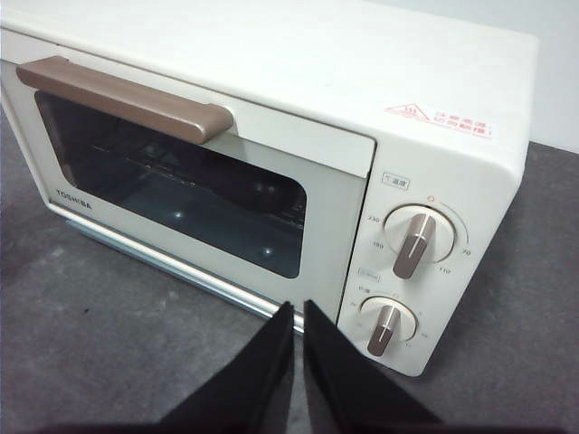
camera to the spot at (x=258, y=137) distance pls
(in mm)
Around 223 mm.

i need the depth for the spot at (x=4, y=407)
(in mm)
Around 278 mm.

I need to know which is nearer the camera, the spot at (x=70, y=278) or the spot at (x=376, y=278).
The spot at (x=376, y=278).

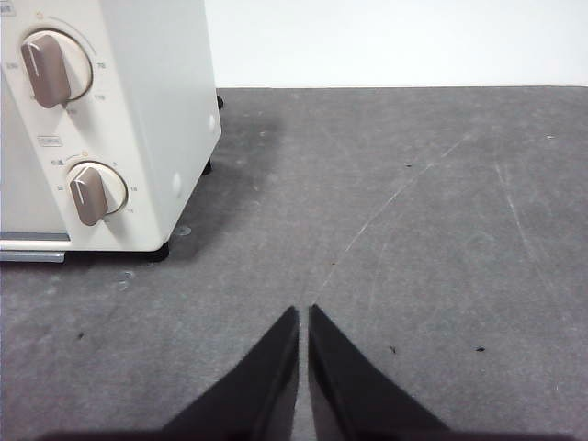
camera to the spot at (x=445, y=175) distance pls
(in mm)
Around 439 mm.

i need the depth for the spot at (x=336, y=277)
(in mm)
Around 309 mm.

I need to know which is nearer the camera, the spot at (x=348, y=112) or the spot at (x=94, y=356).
The spot at (x=94, y=356).

